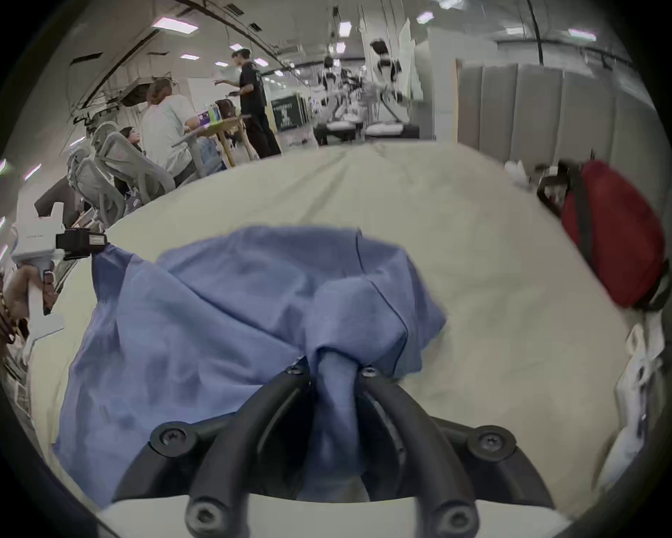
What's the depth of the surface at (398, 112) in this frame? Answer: 2.016 m
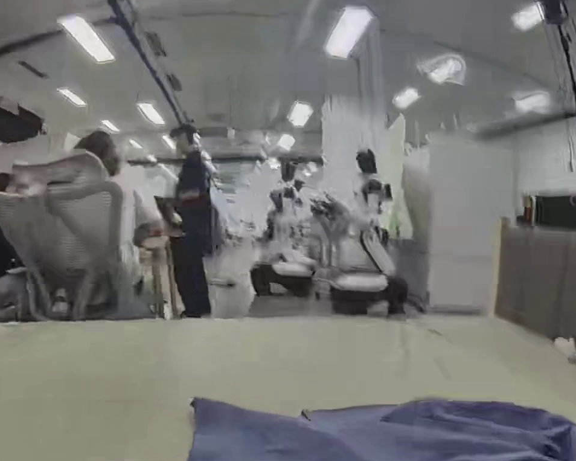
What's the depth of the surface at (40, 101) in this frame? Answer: 5.979 m
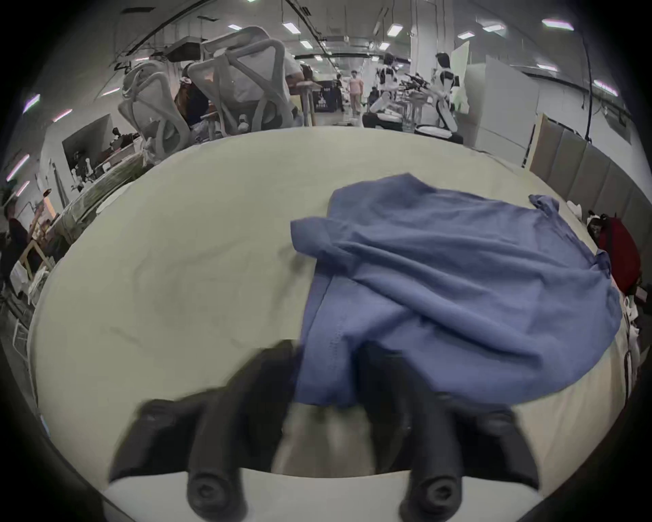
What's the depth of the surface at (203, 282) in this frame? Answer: 0.152 m
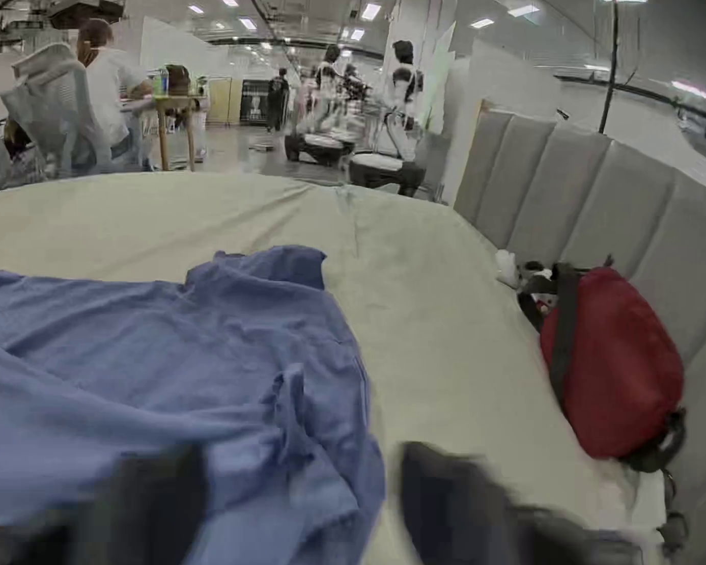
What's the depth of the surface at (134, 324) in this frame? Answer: 0.235 m
